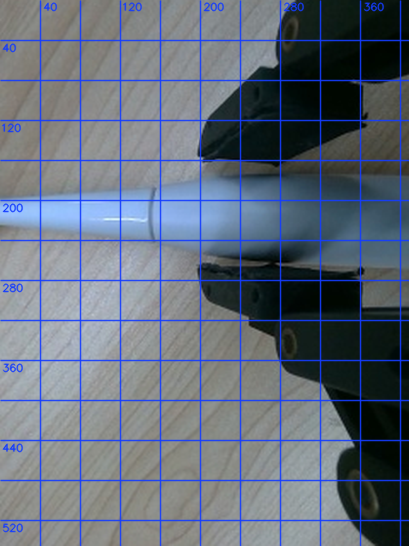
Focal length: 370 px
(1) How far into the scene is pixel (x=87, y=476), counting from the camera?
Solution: approx. 5.1 inches
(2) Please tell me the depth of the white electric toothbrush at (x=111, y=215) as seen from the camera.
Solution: approx. 3.6 inches
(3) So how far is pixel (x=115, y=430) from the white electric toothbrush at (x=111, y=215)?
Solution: approx. 3.0 inches
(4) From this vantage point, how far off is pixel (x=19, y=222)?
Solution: approx. 4.1 inches
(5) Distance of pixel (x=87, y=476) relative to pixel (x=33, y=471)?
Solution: approx. 0.8 inches
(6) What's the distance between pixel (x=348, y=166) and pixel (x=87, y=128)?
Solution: approx. 3.2 inches
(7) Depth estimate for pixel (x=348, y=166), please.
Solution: approx. 4.3 inches
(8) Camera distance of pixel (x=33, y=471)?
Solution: approx. 5.1 inches
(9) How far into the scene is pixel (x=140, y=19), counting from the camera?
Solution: approx. 4.2 inches
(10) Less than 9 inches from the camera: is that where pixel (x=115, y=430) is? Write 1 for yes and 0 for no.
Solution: 1
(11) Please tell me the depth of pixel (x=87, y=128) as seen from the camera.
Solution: approx. 4.5 inches
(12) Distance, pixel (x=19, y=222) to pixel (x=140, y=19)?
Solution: approx. 2.8 inches
